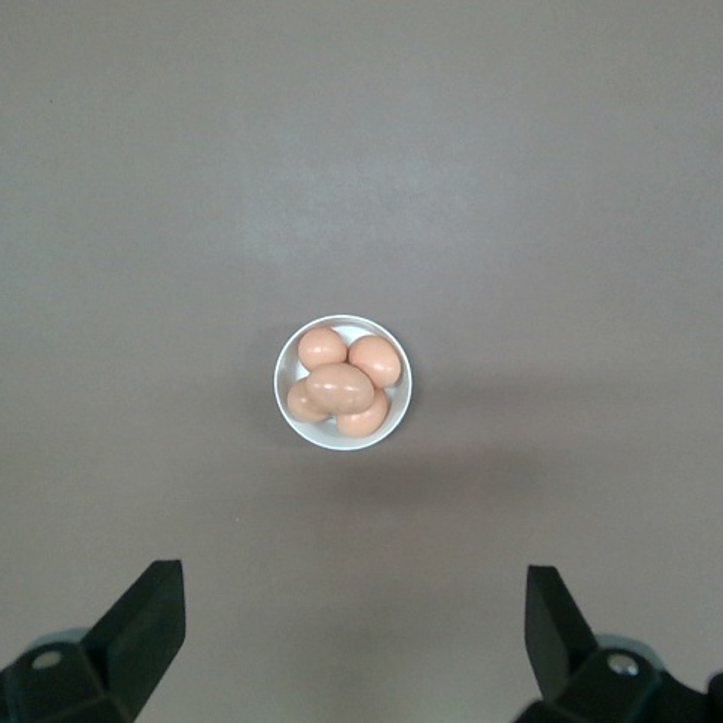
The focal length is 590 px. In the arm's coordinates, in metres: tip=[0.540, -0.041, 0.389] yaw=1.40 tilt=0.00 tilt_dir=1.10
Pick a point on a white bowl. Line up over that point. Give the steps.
White bowl: pixel (353, 327)
Spot straight below the gripper: (381, 386)
Gap right in the image ≈ -0.026 m
Gap up in the image ≈ 0.050 m
Image right, in the arm's axes = (cos(yaw), sin(yaw)) = (cos(1.40), sin(1.40)) = (0.170, 0.985)
Image up, in the arm's axes = (-sin(yaw), cos(yaw)) = (-0.985, 0.170)
Move = gap right × image right + gap up × image up = -0.026 × (0.170, 0.985) + 0.050 × (-0.985, 0.170) = (-0.054, -0.017) m
Target = tip + move = (0.540, -0.041) + (-0.054, -0.017) = (0.486, -0.058) m
Distance to move = √((-0.054)² + (-0.017)²) = 0.057 m
Already lined up (within 0.02 m)? 0.057 ≥ 0.02, so no
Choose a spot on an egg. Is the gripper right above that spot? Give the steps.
Egg: pixel (372, 354)
Spot straight below the gripper: (381, 386)
Gap right in the image ≈ -0.007 m
Gap up in the image ≈ 0.028 m
Image right, in the arm's axes = (cos(yaw), sin(yaw)) = (cos(1.40), sin(1.40)) = (0.170, 0.985)
Image up, in the arm's axes = (-sin(yaw), cos(yaw)) = (-0.985, 0.170)
Move = gap right × image right + gap up × image up = -0.007 × (0.170, 0.985) + 0.028 × (-0.985, 0.170) = (-0.029, -0.002) m
Target = tip + move = (0.540, -0.041) + (-0.029, -0.002) = (0.511, -0.043) m
Distance to move = √((-0.029)² + (-0.002)²) = 0.029 m
Lined up (within 0.02 m)? 0.029 ≥ 0.02, so no
